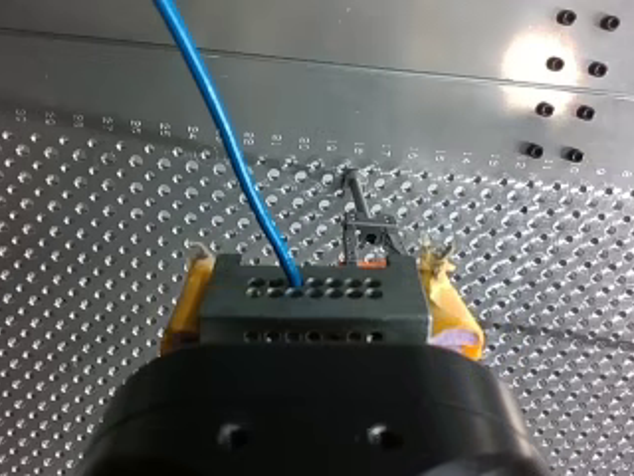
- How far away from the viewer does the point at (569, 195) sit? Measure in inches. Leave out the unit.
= 18.5
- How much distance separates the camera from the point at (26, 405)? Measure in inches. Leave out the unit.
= 20.9
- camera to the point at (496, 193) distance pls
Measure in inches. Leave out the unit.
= 18.4
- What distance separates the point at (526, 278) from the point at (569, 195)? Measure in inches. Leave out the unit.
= 3.0
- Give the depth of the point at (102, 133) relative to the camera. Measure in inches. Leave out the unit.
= 17.8
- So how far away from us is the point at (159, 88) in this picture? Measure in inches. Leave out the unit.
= 17.4
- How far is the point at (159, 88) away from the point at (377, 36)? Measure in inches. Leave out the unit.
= 6.4
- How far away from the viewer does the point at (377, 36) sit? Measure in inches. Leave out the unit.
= 17.0
